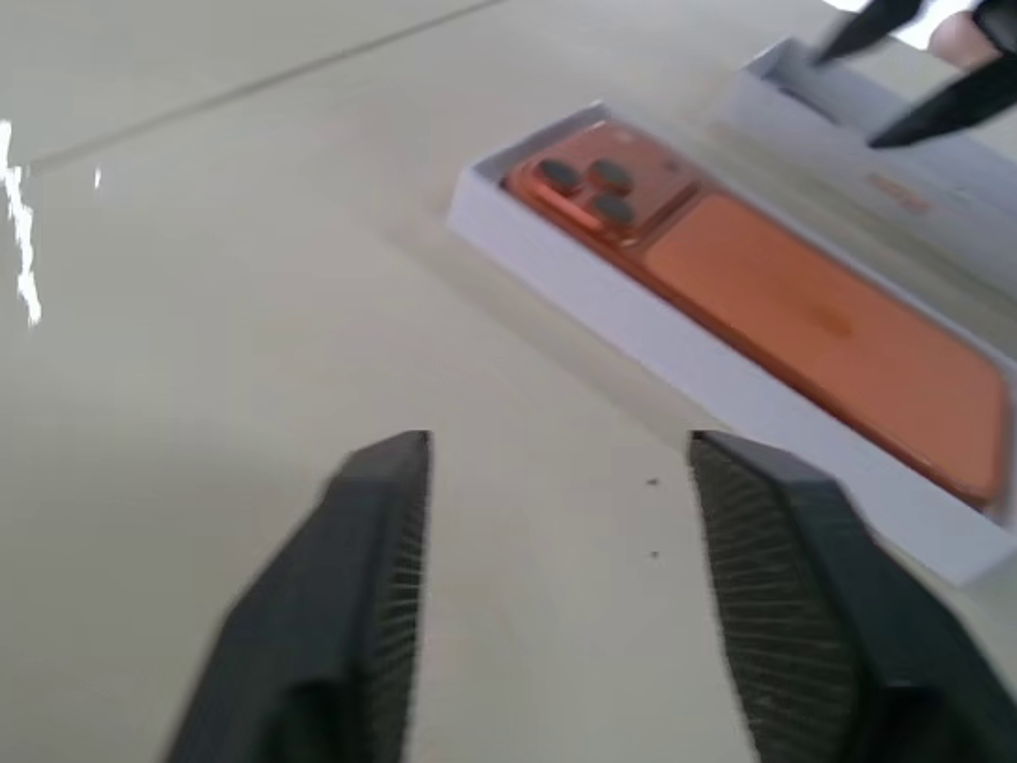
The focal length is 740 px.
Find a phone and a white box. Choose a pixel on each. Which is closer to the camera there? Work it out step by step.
Phone: pixel (842, 341), depth ≈ 22.4 cm
White box: pixel (959, 541), depth ≈ 19.3 cm
Compare the depths: 19.3 < 22.4
Answer: white box
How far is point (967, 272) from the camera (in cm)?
33.4
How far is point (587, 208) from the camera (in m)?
0.220
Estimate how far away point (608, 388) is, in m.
0.210
